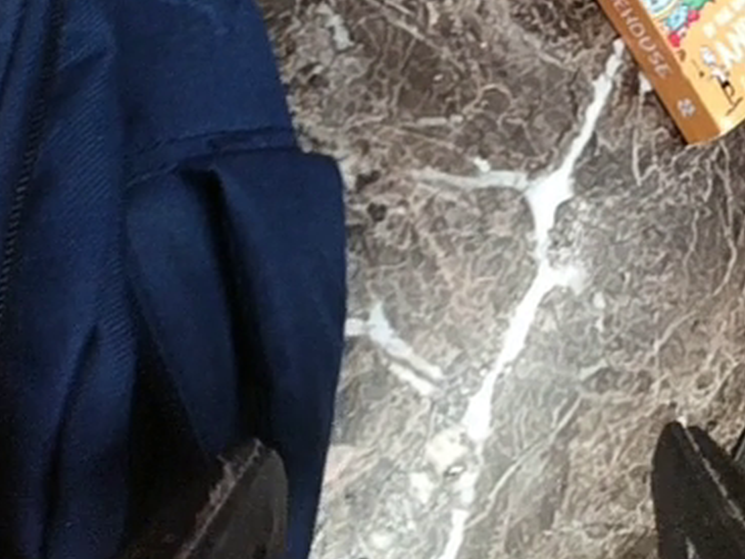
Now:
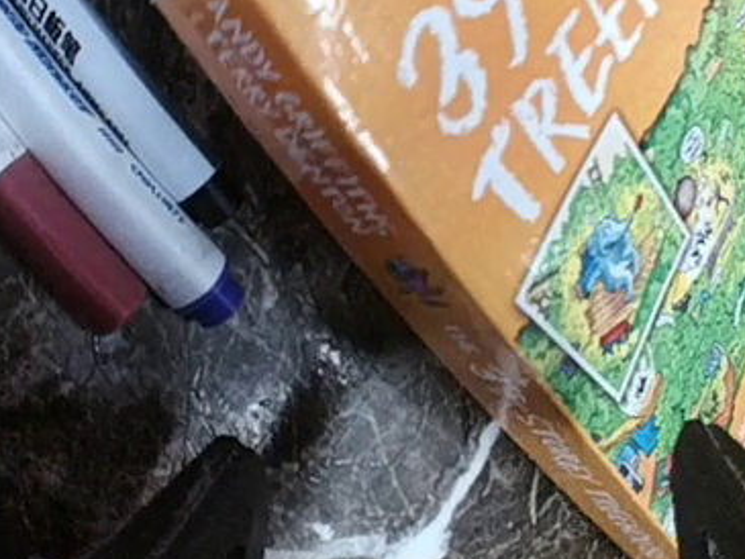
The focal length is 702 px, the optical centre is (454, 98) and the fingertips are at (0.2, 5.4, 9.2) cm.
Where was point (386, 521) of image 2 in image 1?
[526, 162]
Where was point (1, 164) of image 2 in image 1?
out of view
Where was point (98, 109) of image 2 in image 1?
out of view
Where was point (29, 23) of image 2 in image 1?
out of view
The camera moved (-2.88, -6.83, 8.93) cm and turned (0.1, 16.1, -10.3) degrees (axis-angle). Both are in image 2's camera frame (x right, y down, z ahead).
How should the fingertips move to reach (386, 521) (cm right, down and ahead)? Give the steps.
Match in image 1: (526, 162)
Lens distortion: too large to triangulate
Depth ~ 12.6 cm
Right of the camera ~ -1.4 cm
Down from the camera ~ 8.7 cm
From the fingertips = (right, down, depth) - fingertips = (-1.4, 8.7, 12.6) - (0.2, 5.4, 9.2) = (-1.6, 3.3, 3.4) cm
Would closing now pinch that exact spot? no
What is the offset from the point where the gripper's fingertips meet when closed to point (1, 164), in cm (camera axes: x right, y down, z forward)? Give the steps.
Match in image 1: out of view, so can't triangulate
Depth ~ 9.1 cm
Right of the camera ~ -6.9 cm
Down from the camera ~ 1.0 cm
From the fingertips = (right, down, depth) - fingertips = (-6.9, 1.0, 9.1) - (0.2, 5.4, 9.2) = (-7.1, -4.4, -0.1) cm
Would closing now pinch that exact spot? no
